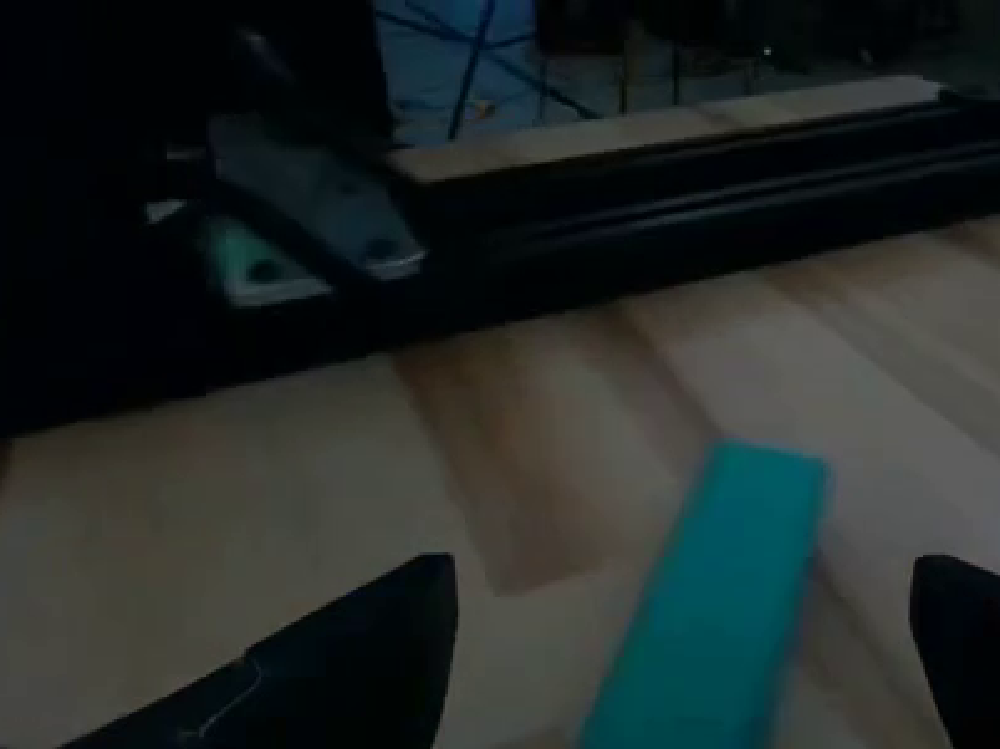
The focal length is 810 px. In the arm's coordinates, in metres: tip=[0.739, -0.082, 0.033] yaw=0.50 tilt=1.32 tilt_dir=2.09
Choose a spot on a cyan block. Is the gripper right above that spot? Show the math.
Cyan block: pixel (705, 635)
Spot straight below the gripper: (692, 673)
Gap right in the image ≈ 0.002 m
Gap up in the image ≈ 0.007 m
Image right, in the arm's axes = (cos(yaw), sin(yaw)) = (cos(0.50), sin(0.50)) = (0.878, 0.479)
Image up, in the arm's axes = (-sin(yaw), cos(yaw)) = (-0.479, 0.878)
Move = gap right × image right + gap up × image up = 0.002 × (0.878, 0.479) + 0.007 × (-0.479, 0.878) = (-0.002, 0.007) m
Target = tip + move = (0.739, -0.082) + (-0.002, 0.007) = (0.737, -0.075) m
Distance to move = √((-0.002)² + 0.007²) = 0.007 m
Lined up (within 0.02 m)? 0.007 < 0.02, so yes
